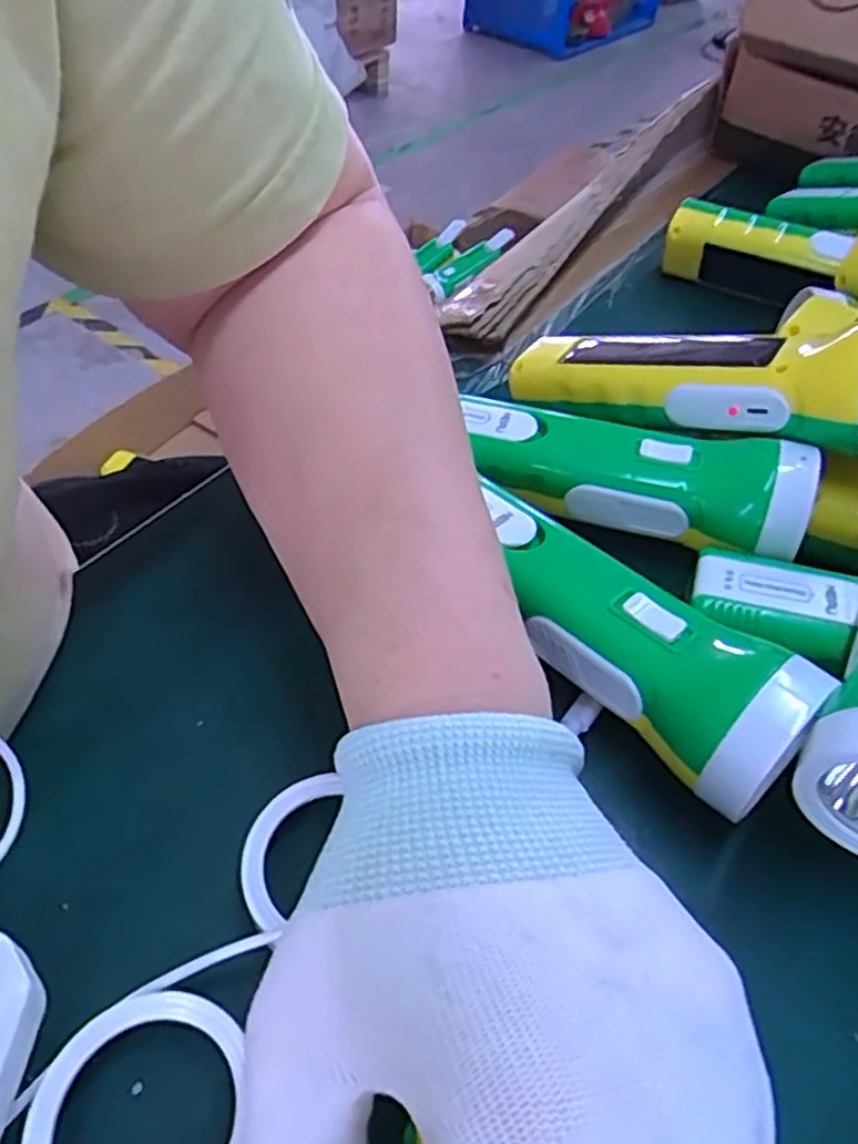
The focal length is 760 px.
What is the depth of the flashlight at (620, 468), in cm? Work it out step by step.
Endpoints: (474, 456), (814, 505)
Physical size ≈ 13.9 cm
Size in pixels = √((814 − 474)² + (505 − 456)²) = 344 px
Distance from the camera = focal length × physical size ÷ size in pixels = 760 × 13.9 ÷ 344 = 30.7 cm
